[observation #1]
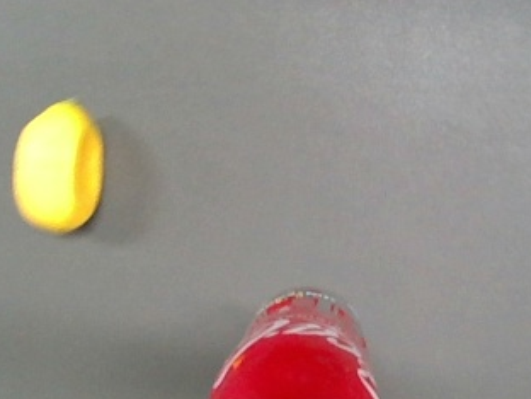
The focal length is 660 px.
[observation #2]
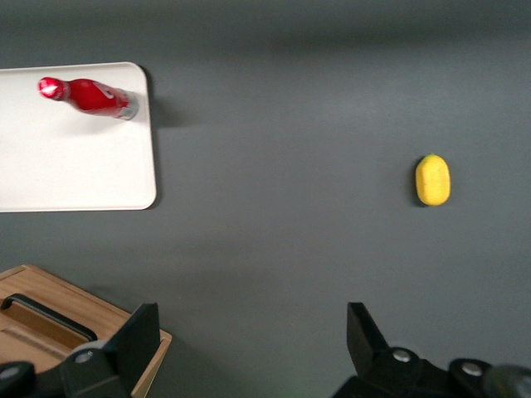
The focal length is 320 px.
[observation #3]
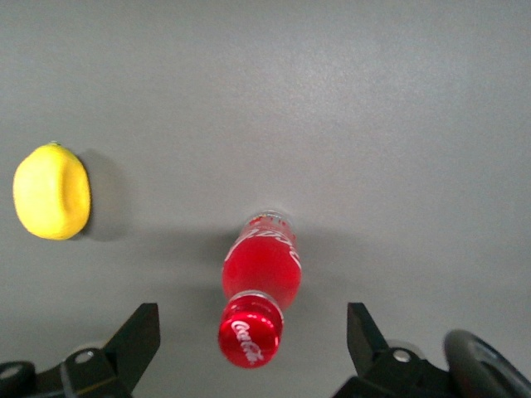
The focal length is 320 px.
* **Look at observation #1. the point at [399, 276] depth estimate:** 44.8 cm
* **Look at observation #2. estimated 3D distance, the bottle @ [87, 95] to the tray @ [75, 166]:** 20.6 cm
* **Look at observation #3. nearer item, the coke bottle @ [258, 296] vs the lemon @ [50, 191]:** the coke bottle
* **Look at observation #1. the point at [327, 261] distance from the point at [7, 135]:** 24.6 cm
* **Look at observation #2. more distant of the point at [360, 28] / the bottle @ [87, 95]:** the point at [360, 28]
